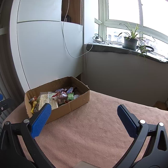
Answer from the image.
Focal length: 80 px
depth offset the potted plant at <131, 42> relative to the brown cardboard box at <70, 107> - 11.3 inches
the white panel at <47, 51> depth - 16.2 inches
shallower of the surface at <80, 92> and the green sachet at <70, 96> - The green sachet at <70, 96>
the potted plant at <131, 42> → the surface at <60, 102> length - 29.5 inches
